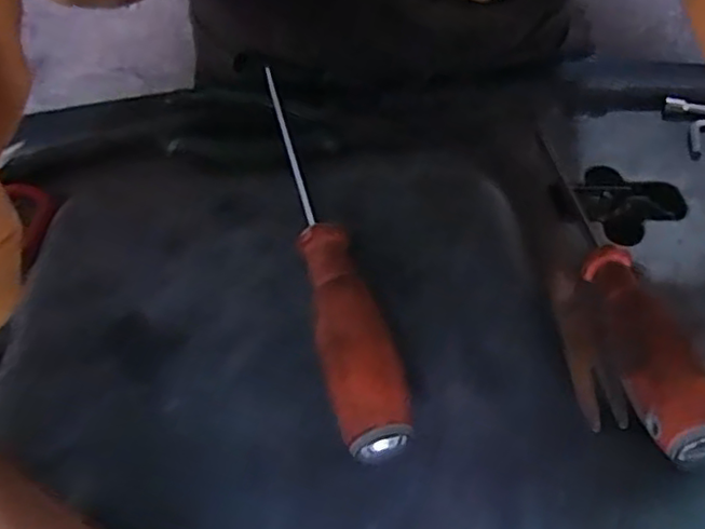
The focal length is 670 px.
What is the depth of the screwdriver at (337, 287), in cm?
32.6
